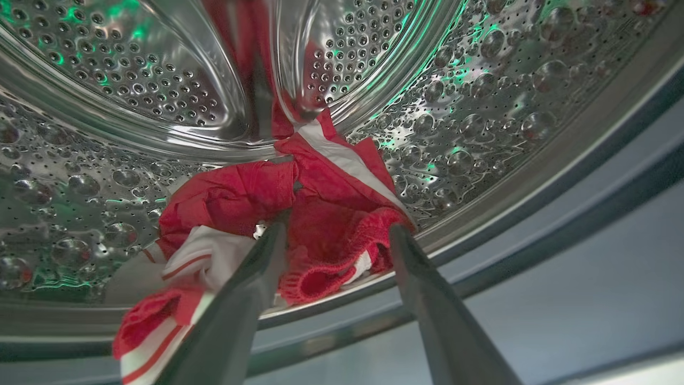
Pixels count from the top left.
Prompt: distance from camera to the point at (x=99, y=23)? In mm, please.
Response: 215

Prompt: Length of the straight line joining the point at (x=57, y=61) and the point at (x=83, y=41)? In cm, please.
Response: 3.2

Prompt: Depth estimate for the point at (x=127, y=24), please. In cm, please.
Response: 22.2

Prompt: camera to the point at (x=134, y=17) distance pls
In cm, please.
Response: 22.1

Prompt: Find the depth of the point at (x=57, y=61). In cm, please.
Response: 22.0

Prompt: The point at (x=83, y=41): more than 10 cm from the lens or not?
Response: Yes

